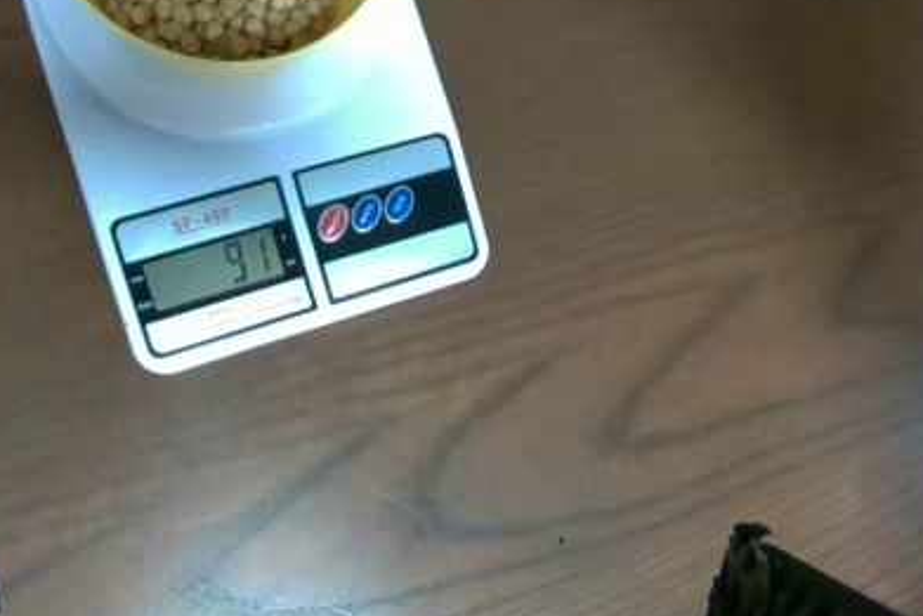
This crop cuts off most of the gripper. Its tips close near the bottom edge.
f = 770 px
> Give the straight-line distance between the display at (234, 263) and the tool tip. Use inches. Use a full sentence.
Measured at the fingertips, my distance to the display at (234, 263) is 8.7 in.
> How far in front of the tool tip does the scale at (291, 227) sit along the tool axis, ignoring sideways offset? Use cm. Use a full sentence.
Along where the gripper points, the separation between its tips and the scale at (291, 227) is 22.1 cm.
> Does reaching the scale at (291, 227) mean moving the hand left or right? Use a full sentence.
In this image, the scale at (291, 227) sits on the gripper's left.
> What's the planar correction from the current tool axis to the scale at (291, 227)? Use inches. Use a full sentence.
To line the gripper up with the scale at (291, 227) in its own frame, it should move 1.0 in left and 1.3 in down.
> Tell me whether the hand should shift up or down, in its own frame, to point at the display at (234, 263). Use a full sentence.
To aim directly at the display at (234, 263), the end effector must shift, in its own frame, down.
